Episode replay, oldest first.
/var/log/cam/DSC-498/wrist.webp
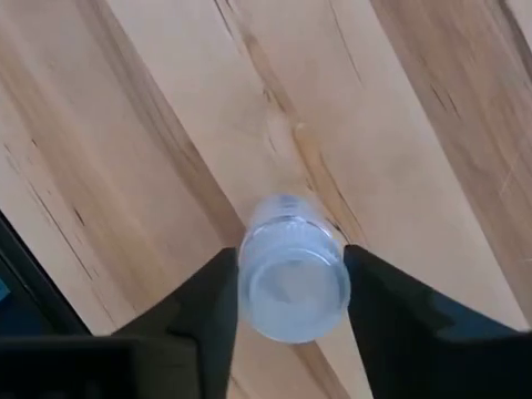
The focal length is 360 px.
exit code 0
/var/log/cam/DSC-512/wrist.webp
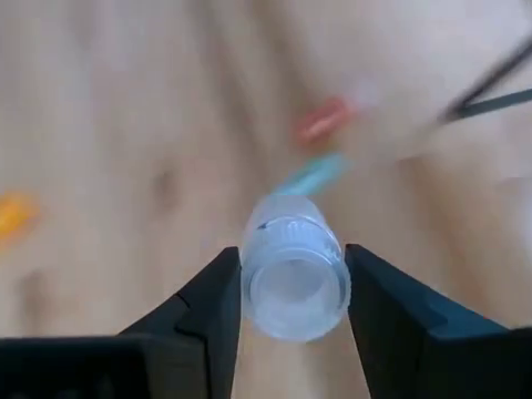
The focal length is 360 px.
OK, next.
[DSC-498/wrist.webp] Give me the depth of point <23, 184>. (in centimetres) 15.9 cm
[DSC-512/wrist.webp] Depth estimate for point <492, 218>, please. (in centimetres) 31.5 cm
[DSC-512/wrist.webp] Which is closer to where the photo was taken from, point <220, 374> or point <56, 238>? point <220, 374>
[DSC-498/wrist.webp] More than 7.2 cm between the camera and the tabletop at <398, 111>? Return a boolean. true
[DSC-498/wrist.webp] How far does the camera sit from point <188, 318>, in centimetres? 6.3 cm
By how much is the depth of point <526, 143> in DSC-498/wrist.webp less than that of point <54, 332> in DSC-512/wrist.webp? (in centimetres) 8.9 cm
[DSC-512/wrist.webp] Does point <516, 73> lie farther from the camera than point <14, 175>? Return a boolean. true
